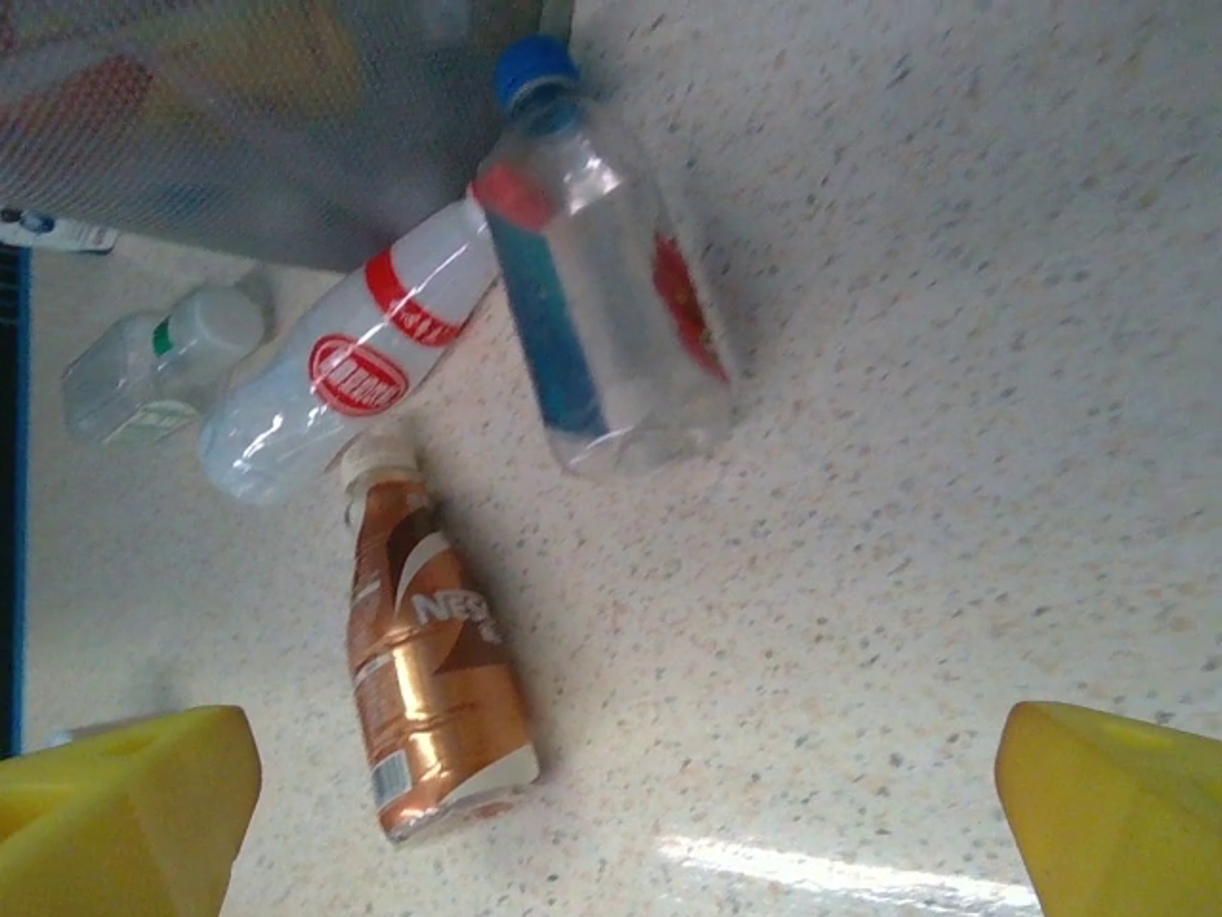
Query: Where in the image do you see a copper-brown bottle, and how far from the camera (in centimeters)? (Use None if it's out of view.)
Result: (430, 669), 26.5 centimetres
